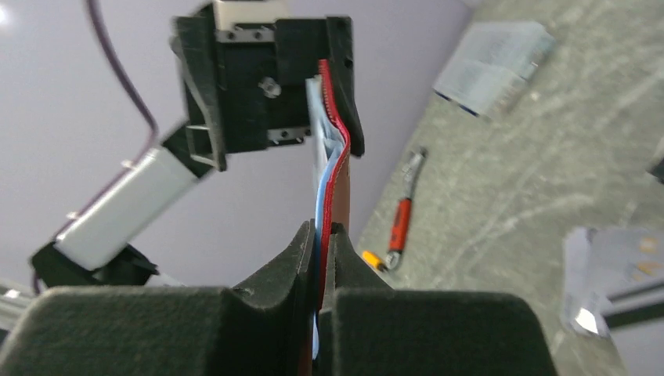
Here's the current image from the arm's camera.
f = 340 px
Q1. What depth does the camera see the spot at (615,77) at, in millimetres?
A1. About 351 mm

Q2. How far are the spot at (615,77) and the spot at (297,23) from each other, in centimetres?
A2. About 33.4 cm

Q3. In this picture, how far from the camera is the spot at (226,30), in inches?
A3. About 9.8 in

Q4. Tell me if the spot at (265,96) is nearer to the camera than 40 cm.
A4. Yep

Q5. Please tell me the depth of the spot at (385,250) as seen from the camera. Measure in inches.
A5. About 25.3 in

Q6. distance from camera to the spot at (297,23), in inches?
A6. About 10.2 in

